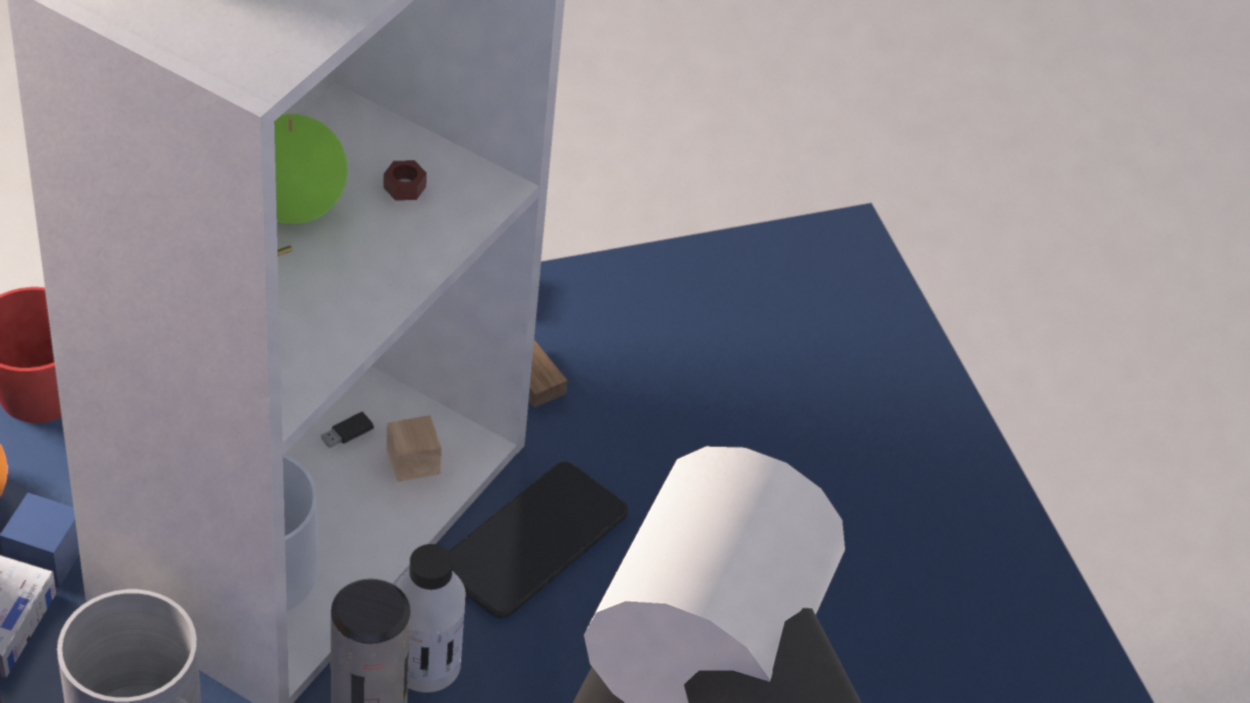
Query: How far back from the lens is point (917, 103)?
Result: 317 cm.
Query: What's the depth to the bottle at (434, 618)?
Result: 163 cm.
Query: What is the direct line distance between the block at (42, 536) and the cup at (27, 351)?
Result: 21 cm.
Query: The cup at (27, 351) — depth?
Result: 186 cm.
